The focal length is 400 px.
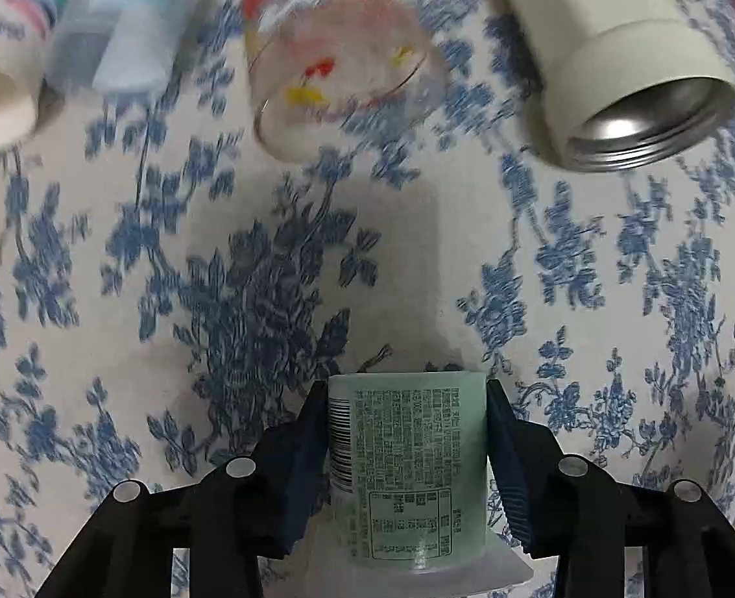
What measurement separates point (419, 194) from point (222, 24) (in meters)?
0.125

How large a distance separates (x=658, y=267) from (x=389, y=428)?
178mm

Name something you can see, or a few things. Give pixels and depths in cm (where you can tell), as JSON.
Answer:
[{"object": "flowered glass", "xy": [331, 36]}, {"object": "pale blue plastic cup", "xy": [143, 19], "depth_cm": 9.6}, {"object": "small green-labelled plastic cup", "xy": [409, 473], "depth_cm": 9.2}, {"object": "cream steel-lined mug", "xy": [617, 43], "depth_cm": 9.7}]

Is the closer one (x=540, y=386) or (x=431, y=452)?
(x=431, y=452)

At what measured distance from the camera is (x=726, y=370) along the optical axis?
183 mm

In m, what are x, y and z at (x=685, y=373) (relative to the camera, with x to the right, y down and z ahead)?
(0.183, 0.045, 0.175)

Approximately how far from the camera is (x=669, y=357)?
17.3 centimetres

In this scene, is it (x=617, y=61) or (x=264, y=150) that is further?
(x=264, y=150)

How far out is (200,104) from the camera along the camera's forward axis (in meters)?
0.141

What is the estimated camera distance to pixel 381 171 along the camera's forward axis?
15.2 cm

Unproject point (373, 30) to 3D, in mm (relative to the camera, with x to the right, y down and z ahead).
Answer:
(0, -78, 98)

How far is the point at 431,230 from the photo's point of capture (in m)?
0.154

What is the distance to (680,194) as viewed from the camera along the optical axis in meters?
0.182

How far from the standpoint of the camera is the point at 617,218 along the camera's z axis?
17.1cm

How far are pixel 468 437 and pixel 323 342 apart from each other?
6.7 cm

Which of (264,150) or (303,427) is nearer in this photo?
(303,427)

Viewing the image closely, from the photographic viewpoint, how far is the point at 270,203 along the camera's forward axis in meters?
0.144

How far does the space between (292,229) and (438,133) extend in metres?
0.073
